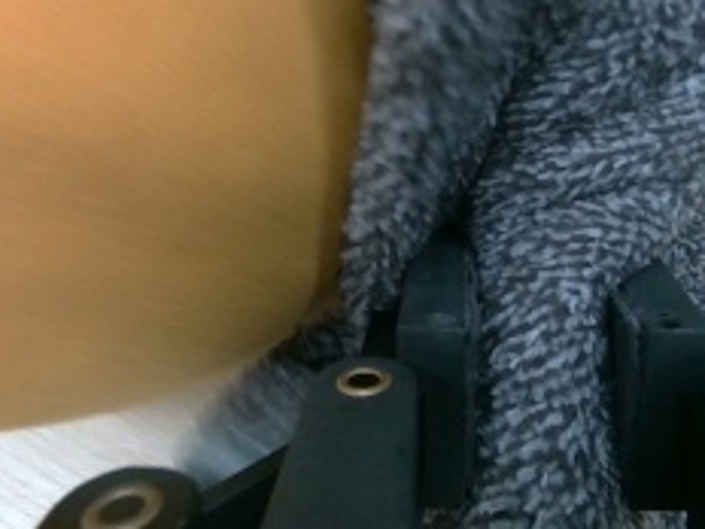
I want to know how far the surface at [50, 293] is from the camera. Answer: 91 millimeters
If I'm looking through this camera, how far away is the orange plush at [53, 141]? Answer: 80 millimeters
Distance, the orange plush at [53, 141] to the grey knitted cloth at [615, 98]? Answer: 68 millimeters
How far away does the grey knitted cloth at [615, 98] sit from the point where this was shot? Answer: 81 millimeters
